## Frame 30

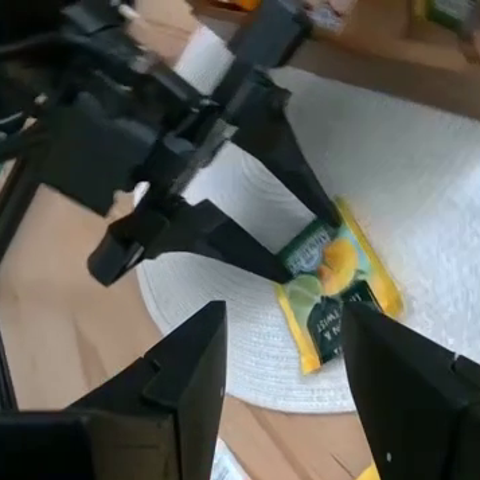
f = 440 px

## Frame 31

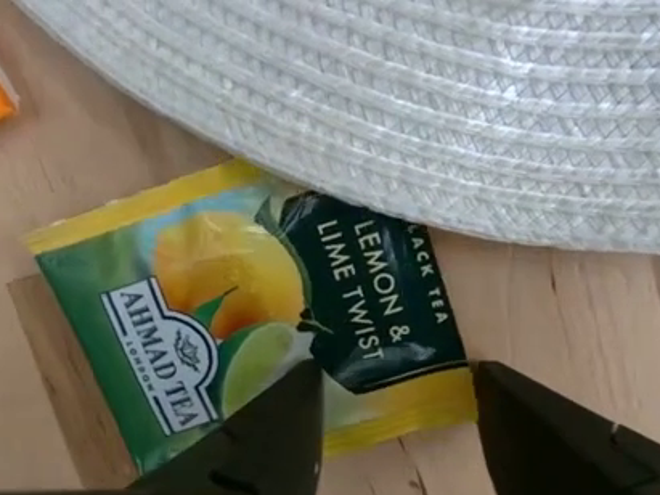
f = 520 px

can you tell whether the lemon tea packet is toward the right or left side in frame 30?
right
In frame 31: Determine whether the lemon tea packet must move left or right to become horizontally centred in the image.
right
